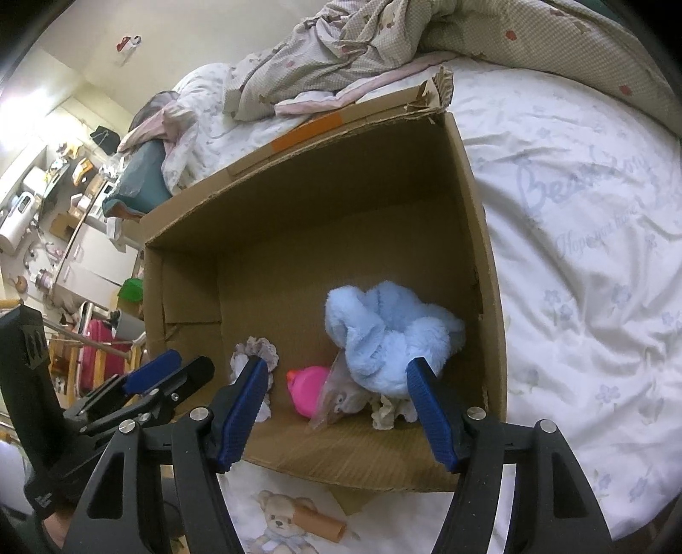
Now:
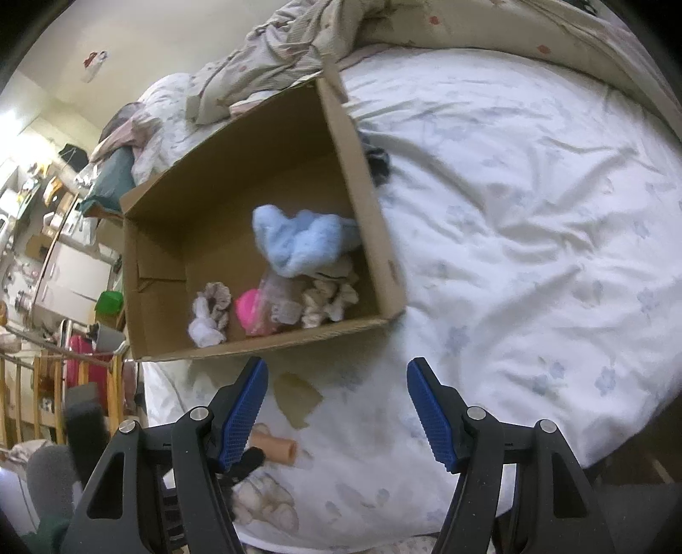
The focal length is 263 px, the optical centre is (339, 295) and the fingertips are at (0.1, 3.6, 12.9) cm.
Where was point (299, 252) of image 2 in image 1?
[391, 368]
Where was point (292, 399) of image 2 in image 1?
[348, 491]
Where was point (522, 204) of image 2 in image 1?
[618, 302]
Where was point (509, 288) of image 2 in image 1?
[591, 405]
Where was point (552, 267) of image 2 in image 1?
[631, 384]
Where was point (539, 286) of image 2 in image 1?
[617, 407]
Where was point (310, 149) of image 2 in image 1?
[397, 195]
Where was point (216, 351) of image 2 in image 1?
[273, 457]
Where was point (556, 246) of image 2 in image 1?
[639, 359]
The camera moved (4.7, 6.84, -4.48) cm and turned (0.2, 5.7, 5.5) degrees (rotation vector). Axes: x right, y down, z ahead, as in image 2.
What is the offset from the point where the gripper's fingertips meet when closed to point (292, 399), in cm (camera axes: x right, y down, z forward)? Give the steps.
Match in image 1: (348, 491)
Lens distortion: too large to triangulate
Depth ≈ 22.9 cm
Right of the camera ≈ -4.3 cm
Down from the camera ≈ 9.7 cm
Offset = (right, down, depth) - fingertips = (-4.3, 9.7, 22.9) - (0.1, 3.6, 12.9) = (-4.4, 6.1, 10.0) cm
Would closing now pinch that exact spot? no
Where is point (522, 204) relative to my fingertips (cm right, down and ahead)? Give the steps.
Match in image 1: (618, 302)
Lens distortion: too large to triangulate
Depth ≈ 18.4 cm
Right of the camera ≈ 16.6 cm
Down from the camera ≈ -8.2 cm
Offset = (right, down, depth) - fingertips = (16.6, -8.2, 18.4) - (0.1, 3.6, 12.9) = (16.5, -11.8, 5.5) cm
Would closing now pinch that exact spot? no
